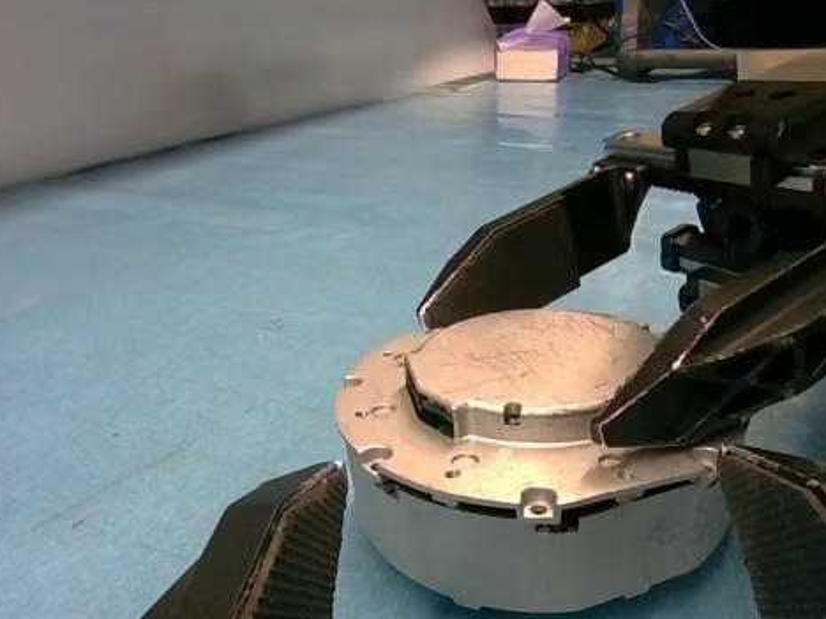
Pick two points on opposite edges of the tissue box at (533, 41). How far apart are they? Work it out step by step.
True size ≈ 10.3 cm
Edge pixels: (498, 41), (569, 41)
Size in the image = 569 - 498 = 71 px
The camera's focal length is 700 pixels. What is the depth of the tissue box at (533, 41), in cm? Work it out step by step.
Distance = focal length * true size / size in the image = 700 * 10.3 / 71 = 101.5 cm
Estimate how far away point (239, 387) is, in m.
0.249
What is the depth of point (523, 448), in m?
0.137
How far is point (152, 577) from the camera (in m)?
0.166
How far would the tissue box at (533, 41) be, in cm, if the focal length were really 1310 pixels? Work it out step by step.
Distance = focal length * true size / size in the image = 1310 * 10.3 / 71 = 190.0 cm
